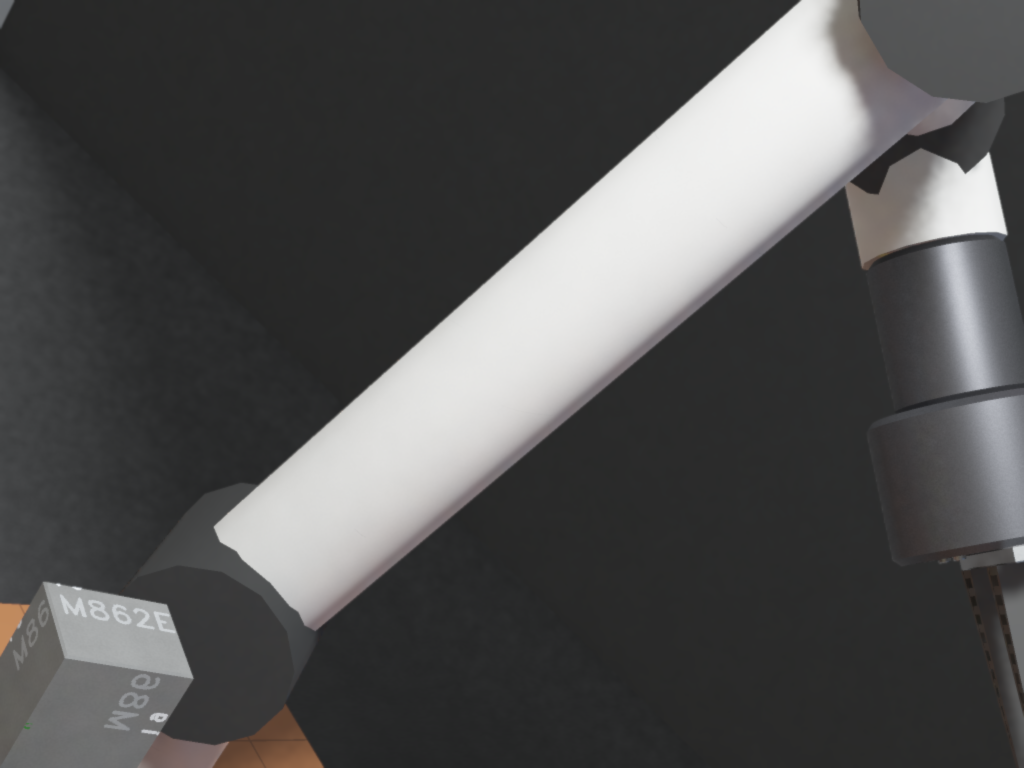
The estimated depth of the spot at x=594, y=177 from the camera is 315.2 centimetres.
In this image, the depth of the spot at x=254, y=704 is roughly 65.0 centimetres.
Comparing how far the spot at x=227, y=549 and the spot at x=707, y=724 are from the camera, the nearer is the spot at x=227, y=549.
The actual distance between the spot at x=876, y=297 and the spot at x=254, y=704 is close to 29.0 centimetres.
In this image, the depth of the spot at x=629, y=220 is roughly 58.5 centimetres.
